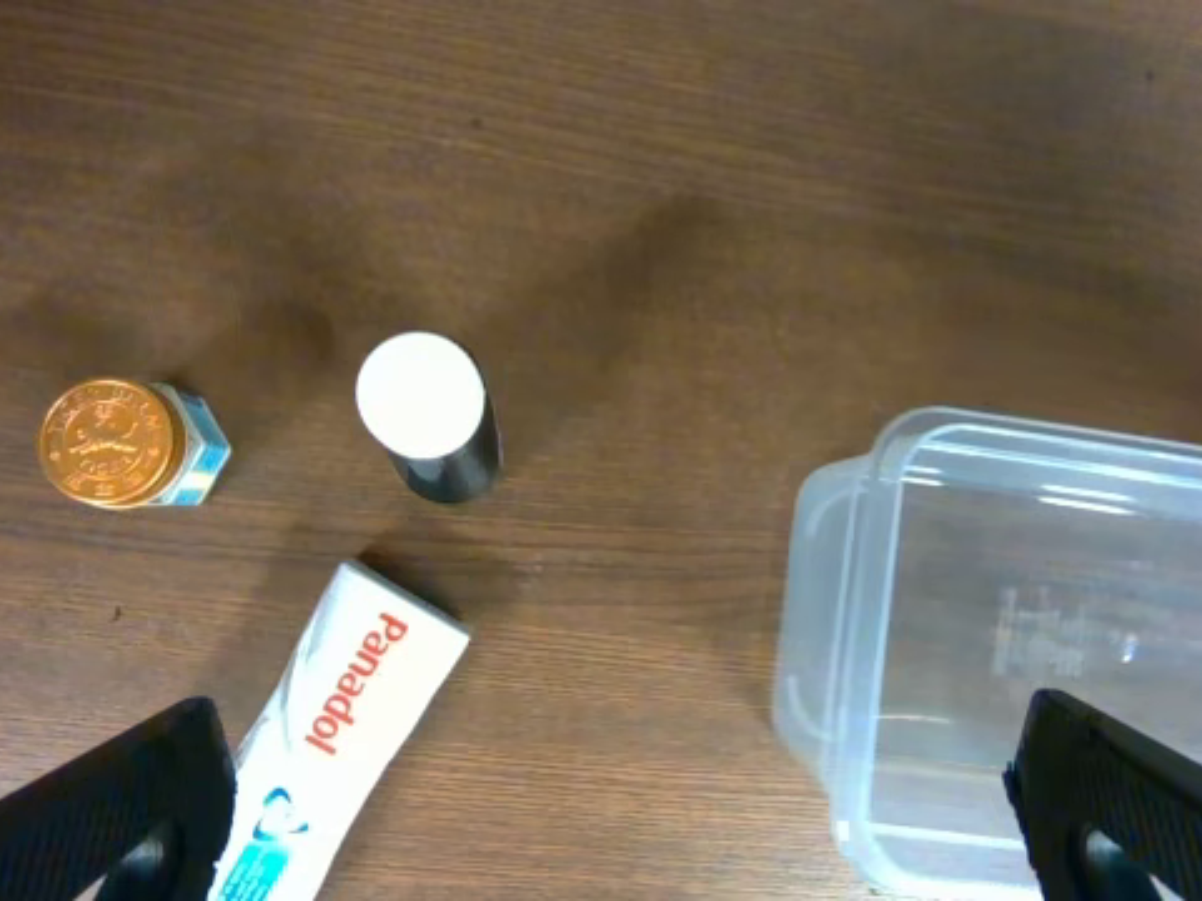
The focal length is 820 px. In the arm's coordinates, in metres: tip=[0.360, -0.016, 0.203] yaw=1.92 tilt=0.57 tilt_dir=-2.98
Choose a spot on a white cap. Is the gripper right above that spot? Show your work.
White cap: at (419, 384)
Where the gripper would land: (558, 599)
Error right in the picture ≈ -0.039 m
Error up in the picture ≈ 0.060 m
Picture right, in the arm's axes = (cos(yaw), sin(yaw)) = (cos(1.92), sin(1.92)) = (-0.342, 0.940)
Picture up, in the arm's axes = (-sin(yaw), cos(yaw)) = (-0.940, -0.342)
Move = error right × picture right + error up × picture up = -0.039 × (-0.342, 0.940) + 0.060 × (-0.940, -0.342) = (-0.043, -0.057) m
New position = tip + move = (0.360, -0.016) + (-0.043, -0.057) = (0.317, -0.073) m
Length of the move = √((-0.043)² + (-0.057)²) = 0.071 m
Lined up (within 0.02 m)? 0.071 ≥ 0.02, so no
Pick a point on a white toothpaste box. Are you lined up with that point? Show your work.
White toothpaste box: at (381, 646)
Where the gripper would land: (558, 599)
Error right in the picture ≈ -0.058 m
Error up in the picture ≈ -0.014 m
Picture right, in the arm's axes = (cos(yaw), sin(yaw)) = (cos(1.92), sin(1.92)) = (-0.342, 0.940)
Picture up, in the arm's axes = (-sin(yaw), cos(yaw)) = (-0.940, -0.342)
Move = error right × picture right + error up × picture up = -0.058 × (-0.342, 0.940) + (-0.014) × (-0.940, -0.342) = (0.033, -0.050) m
New position = tip + move = (0.360, -0.016) + (0.033, -0.050) = (0.393, -0.066) m
Length of the move = √(0.033² + (-0.050)²) = 0.060 m
Lined up (within 0.02 m)? 0.060 ≥ 0.02, so no
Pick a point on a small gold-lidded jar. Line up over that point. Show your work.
Small gold-lidded jar: at (136, 449)
Where the gripper would land: (558, 599)
Error right in the picture ≈ -0.130 m
Error up in the picture ≈ 0.047 m
Picture right, in the arm's axes = (cos(yaw), sin(yaw)) = (cos(1.92), sin(1.92)) = (-0.342, 0.940)
Picture up, in the arm's axes = (-sin(yaw), cos(yaw)) = (-0.940, -0.342)
Move = error right × picture right + error up × picture up = -0.130 × (-0.342, 0.940) + 0.047 × (-0.940, -0.342) = (0.000, -0.138) m
New position = tip + move = (0.360, -0.016) + (0.000, -0.138) = (0.360, -0.154) m
Length of the move = √(0.000² + (-0.138)²) = 0.138 m
Lined up already (within 0.02 m)? 0.138 ≥ 0.02, so no
